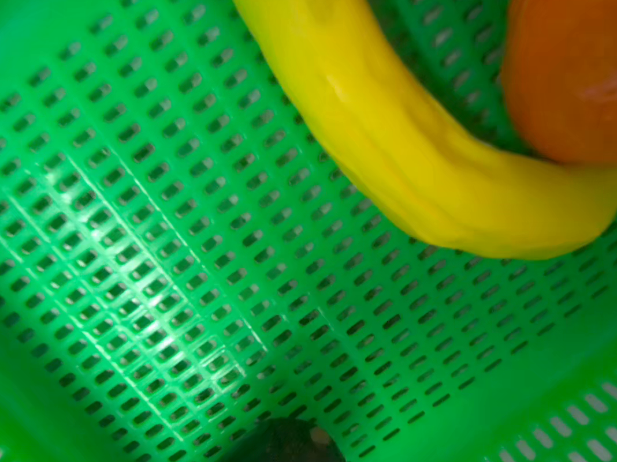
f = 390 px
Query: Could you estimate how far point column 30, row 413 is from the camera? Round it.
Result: approximately 13 centimeters
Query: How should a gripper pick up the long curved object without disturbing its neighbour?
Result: Grip it gently across its narrow width, away from where it touches the neighbouring object, and lift straight up.
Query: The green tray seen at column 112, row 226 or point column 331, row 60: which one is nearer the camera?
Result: point column 331, row 60
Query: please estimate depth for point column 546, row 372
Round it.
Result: approximately 15 centimeters
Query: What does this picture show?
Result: It shows a yellow banana-shaped object and a rounded orange object in a green perforated plastic basket, with part of a dark object at the bottom edge.
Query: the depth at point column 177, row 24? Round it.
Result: approximately 12 centimeters
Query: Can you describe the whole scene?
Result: A green plastic basket with rows of small slots fills the view, with a bright patch of reflected light on the left. A curved yellow object that looks like a banana lies at the upper right, next to a rounded orange object cut off by the edge of the frame. Part of a dark, rounded object shows at the bottom edge.
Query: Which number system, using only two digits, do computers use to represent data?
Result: Binary
